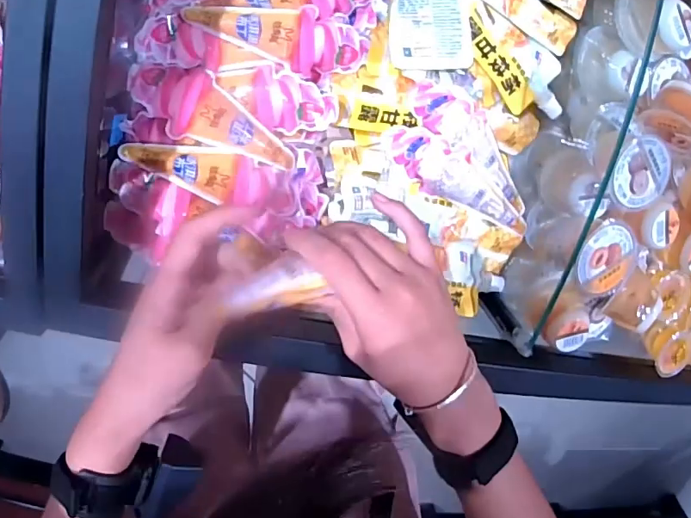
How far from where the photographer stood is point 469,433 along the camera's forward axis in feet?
1.057

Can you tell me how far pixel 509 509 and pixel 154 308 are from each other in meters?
0.272

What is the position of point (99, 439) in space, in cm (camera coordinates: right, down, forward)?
(-13.8, 10.5, 26.6)

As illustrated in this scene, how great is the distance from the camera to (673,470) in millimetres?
2205

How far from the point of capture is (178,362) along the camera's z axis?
0.275 m

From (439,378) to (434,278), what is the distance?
0.062 m

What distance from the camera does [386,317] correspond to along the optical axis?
0.303 meters

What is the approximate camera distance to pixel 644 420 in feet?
5.889

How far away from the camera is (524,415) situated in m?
1.491

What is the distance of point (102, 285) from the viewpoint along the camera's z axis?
15.64 inches

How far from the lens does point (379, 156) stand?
486 millimetres

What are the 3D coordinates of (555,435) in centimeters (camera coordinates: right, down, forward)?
(74.7, 59.3, 166.5)

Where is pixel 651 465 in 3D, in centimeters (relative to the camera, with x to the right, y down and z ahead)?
(151.3, 94.3, 209.0)

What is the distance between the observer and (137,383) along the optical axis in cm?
27.0
